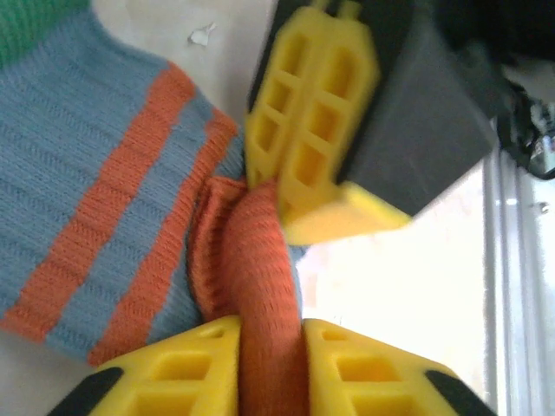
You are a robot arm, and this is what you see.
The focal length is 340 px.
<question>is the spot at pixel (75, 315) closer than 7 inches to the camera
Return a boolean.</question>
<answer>true</answer>
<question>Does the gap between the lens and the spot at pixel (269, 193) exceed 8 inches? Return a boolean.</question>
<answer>false</answer>
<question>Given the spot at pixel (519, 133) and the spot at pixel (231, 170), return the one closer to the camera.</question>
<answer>the spot at pixel (231, 170)</answer>
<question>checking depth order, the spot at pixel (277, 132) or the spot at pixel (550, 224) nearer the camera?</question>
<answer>the spot at pixel (277, 132)</answer>
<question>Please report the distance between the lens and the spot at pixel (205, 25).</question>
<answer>5.3 inches</answer>
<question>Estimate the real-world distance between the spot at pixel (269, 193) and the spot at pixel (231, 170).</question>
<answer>0.8 inches</answer>
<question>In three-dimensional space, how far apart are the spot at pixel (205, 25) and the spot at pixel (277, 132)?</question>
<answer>2.7 inches</answer>
